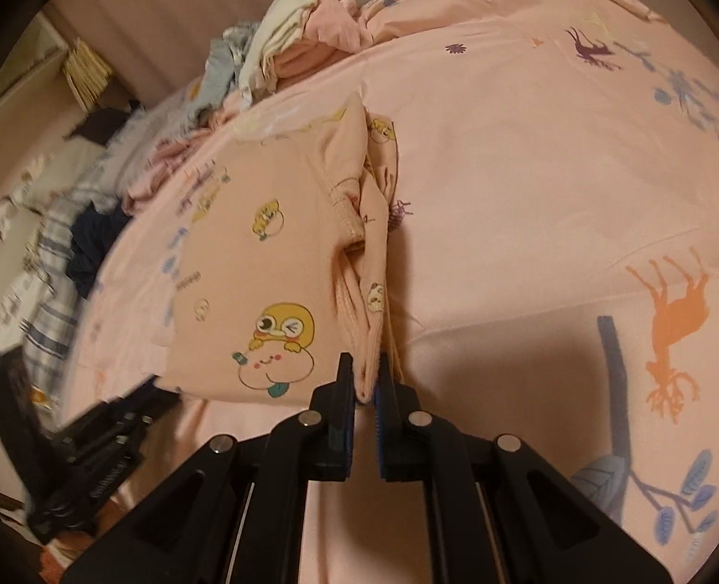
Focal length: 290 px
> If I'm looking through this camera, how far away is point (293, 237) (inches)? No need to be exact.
around 6 inches
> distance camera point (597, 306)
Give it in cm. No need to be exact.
around 9 centimeters
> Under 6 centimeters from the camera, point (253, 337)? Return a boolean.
false
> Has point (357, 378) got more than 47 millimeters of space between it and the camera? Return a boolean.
true
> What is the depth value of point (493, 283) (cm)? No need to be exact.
around 12 centimeters
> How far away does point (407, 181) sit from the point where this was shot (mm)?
around 177 millimeters
